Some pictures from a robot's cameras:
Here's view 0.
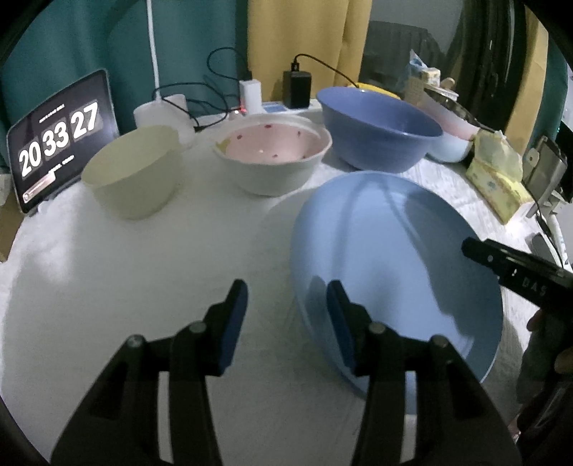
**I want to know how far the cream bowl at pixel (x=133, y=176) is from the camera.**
approx. 148 mm

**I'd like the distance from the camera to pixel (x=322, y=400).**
approx. 108 mm

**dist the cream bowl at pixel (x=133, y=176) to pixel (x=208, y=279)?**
approx. 108 mm

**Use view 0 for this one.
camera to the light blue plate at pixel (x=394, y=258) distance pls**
approx. 161 mm

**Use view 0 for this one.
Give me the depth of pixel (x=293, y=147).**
approx. 255 mm

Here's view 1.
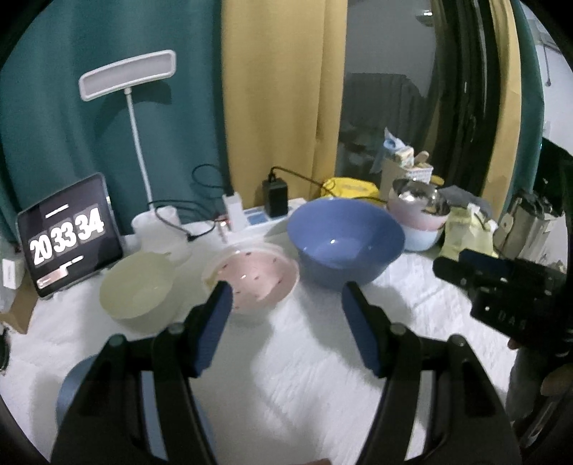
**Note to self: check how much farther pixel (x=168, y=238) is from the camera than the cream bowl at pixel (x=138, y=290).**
approx. 87 mm

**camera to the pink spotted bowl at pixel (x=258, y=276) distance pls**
approx. 318 mm

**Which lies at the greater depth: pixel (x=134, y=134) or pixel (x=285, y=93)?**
pixel (x=285, y=93)

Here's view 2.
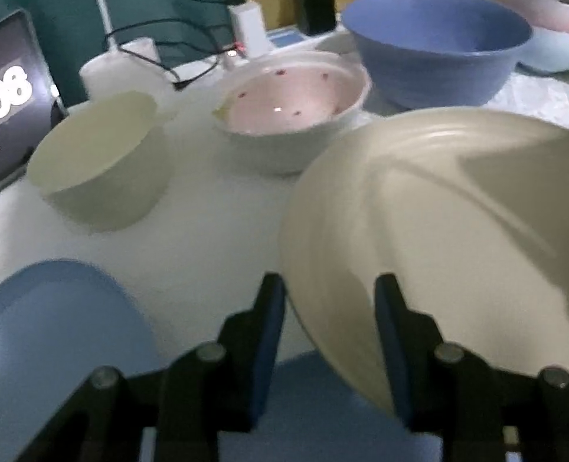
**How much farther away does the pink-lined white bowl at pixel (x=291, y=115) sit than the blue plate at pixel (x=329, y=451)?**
approx. 159 mm

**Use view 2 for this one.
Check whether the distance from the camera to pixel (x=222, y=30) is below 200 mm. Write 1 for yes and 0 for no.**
0

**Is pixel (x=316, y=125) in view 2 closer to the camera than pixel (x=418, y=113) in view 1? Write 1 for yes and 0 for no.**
1

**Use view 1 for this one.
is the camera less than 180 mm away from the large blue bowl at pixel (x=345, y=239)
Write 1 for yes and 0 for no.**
0

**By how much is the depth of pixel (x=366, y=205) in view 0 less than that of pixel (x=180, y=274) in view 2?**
48 mm

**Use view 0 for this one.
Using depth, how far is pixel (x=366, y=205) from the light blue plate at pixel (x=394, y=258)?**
approx. 52 mm

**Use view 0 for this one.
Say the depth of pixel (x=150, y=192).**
approx. 178 mm

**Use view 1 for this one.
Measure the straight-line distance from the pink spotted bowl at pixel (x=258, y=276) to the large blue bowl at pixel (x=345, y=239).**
approx. 159 mm

